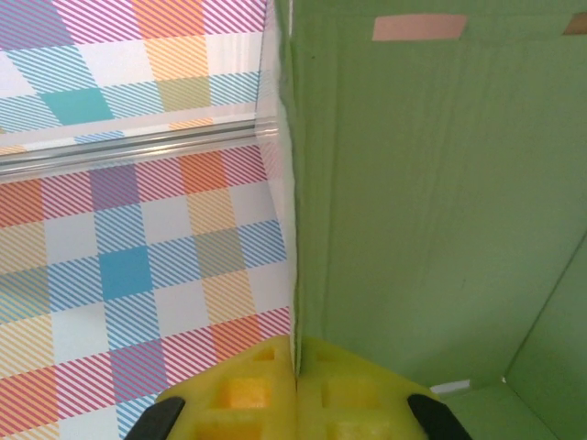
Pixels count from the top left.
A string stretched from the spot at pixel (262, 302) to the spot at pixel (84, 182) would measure 42.3 cm.
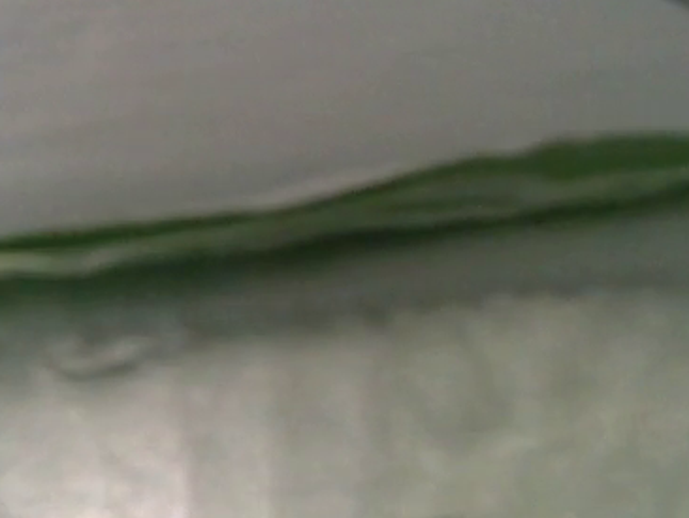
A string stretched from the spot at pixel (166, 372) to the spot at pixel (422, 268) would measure 1.7 cm.
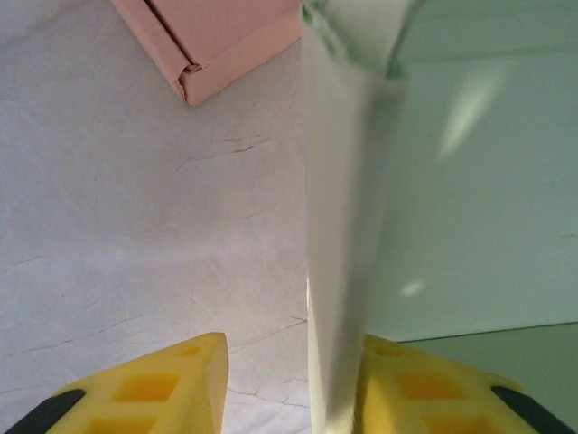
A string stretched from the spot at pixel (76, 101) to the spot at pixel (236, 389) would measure 13.3 cm.
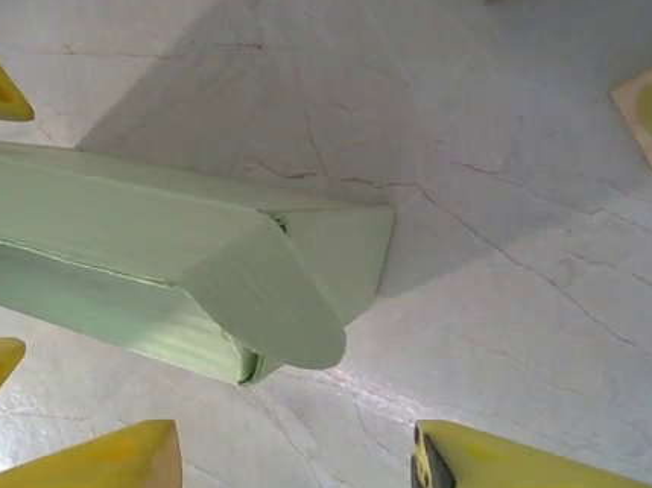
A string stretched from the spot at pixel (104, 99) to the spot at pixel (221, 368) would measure 17.3 cm.
